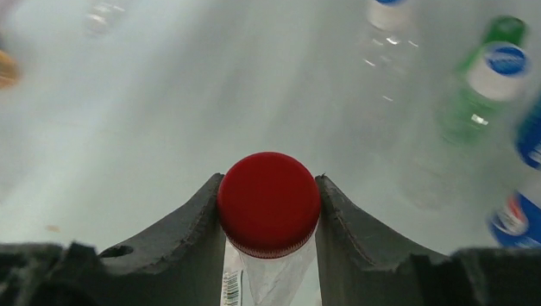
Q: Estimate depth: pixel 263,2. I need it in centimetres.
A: 61
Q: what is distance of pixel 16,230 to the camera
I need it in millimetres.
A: 463
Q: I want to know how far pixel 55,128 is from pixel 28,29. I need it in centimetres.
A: 27
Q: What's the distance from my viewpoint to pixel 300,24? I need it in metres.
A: 0.57
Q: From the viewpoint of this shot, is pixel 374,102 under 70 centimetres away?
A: Yes
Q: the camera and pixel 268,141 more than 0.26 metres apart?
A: Yes
